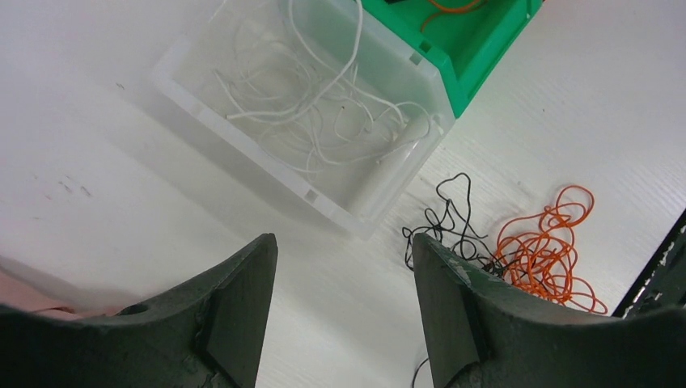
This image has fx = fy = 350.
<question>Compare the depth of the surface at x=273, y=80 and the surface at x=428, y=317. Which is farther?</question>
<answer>surface at x=273, y=80</answer>
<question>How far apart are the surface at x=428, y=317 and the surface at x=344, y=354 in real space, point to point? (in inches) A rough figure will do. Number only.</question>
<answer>8</answer>
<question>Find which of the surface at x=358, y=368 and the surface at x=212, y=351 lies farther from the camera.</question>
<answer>surface at x=358, y=368</answer>
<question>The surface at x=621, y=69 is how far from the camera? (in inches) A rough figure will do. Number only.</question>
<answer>13</answer>
